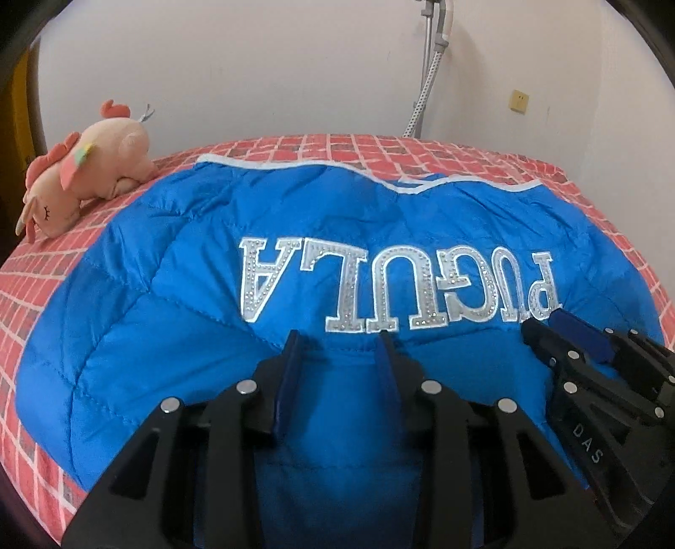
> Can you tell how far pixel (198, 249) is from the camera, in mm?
129mm.
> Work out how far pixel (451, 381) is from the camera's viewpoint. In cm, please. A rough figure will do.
10cm.
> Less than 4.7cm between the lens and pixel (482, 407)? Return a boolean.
False
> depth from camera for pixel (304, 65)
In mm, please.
619mm.
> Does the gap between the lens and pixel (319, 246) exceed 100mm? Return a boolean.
True
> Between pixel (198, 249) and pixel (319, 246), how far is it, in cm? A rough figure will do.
7cm.
